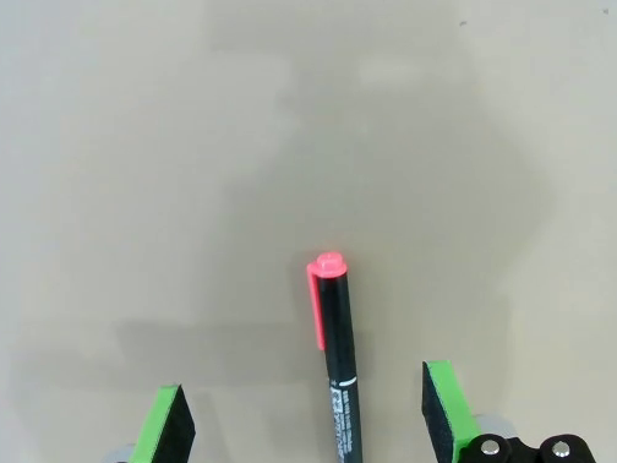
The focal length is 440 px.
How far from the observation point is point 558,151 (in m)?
0.135

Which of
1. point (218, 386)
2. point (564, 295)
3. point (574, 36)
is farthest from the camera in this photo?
point (218, 386)

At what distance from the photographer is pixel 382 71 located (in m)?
0.132

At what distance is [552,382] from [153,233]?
17.2 cm

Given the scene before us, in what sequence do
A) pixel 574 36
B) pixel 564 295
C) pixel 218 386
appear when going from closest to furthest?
pixel 574 36
pixel 564 295
pixel 218 386

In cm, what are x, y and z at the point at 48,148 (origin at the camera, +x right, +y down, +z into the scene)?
(-9.7, -3.3, 14.5)

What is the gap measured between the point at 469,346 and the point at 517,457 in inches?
2.65

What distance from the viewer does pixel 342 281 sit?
0.144m

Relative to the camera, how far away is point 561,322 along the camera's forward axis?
15.3 cm

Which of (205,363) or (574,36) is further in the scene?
(205,363)

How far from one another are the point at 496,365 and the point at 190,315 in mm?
121

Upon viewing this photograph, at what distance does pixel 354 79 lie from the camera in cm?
13.4

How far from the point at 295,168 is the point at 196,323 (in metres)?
0.070

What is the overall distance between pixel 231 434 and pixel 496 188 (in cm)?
14.6

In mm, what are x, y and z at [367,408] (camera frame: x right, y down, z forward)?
(24, 71, 169)

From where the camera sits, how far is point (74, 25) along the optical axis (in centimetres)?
13.2

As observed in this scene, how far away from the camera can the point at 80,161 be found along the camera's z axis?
0.479 feet

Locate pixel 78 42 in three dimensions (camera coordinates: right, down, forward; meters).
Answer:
(-0.080, -0.069, 0.134)

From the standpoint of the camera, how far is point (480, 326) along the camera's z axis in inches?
6.13

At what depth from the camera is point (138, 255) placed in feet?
0.510

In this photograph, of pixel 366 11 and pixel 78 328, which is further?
pixel 78 328

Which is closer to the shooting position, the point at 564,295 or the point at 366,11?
the point at 366,11

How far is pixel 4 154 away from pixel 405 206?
0.155 m
